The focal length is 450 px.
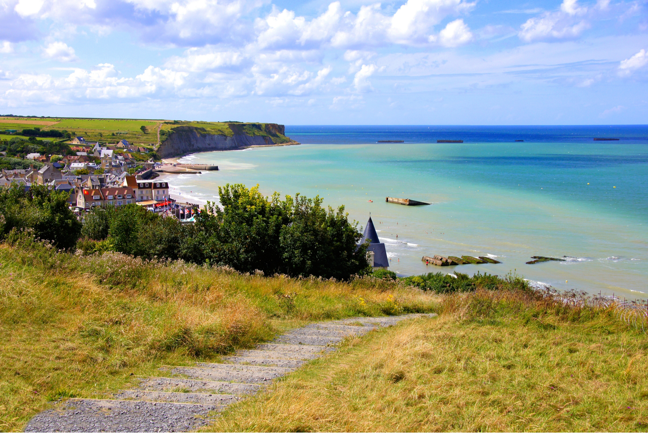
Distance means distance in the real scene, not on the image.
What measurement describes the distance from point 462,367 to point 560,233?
134 feet

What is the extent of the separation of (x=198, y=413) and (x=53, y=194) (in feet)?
81.2

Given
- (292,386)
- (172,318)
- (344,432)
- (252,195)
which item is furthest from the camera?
(252,195)

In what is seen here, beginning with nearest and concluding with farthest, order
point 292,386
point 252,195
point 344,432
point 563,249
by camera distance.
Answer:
point 344,432 < point 292,386 < point 252,195 < point 563,249

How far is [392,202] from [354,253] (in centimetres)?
3895

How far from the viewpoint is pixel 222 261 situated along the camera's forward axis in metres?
16.0

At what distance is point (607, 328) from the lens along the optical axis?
784 cm

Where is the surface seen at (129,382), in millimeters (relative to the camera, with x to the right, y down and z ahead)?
(-2243, 1911, 5191)

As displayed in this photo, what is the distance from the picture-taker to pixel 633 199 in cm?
5962

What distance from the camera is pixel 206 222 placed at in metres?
18.4

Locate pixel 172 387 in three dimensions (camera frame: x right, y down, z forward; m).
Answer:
(-1.72, 1.93, 5.10)

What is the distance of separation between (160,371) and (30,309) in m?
2.67

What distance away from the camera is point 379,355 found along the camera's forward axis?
6133 mm

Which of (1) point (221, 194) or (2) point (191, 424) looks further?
(1) point (221, 194)

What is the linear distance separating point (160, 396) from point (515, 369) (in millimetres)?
4335

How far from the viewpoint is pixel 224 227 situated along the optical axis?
16.8 metres

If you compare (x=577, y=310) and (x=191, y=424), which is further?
(x=577, y=310)

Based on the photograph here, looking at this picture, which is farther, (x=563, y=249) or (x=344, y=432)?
(x=563, y=249)

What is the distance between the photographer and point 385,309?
404 inches

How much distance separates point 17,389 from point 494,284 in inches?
780

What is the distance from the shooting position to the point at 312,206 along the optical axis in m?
20.3

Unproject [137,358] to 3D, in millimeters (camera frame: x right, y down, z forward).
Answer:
(-2400, 1824, 5801)

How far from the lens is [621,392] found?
5242 mm
